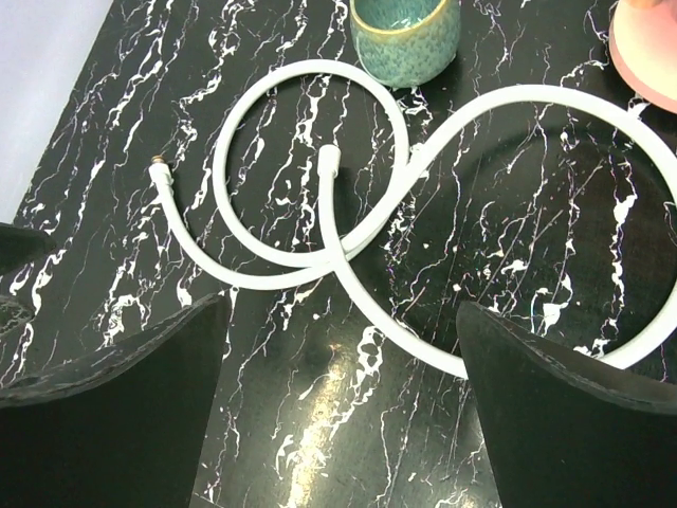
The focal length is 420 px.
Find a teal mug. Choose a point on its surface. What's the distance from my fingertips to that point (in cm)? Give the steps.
Where the fingertips would meet: pixel (337, 312), depth: about 14.9 cm
Teal mug: pixel (405, 39), depth: about 36.6 cm
Forward = object depth - fingertip depth = 36.6 - 14.9 = 21.7 cm
Right of the fingertips: about 5.8 cm
Down from the fingertips: about -21.4 cm
Total distance = sqrt(forward^2 + right^2 + down^2) = sqrt(21.7^2 + 5.8^2 + (-21.4)^2) = 31.0 cm
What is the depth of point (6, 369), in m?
0.50
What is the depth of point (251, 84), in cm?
50.8
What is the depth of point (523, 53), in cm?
41.4
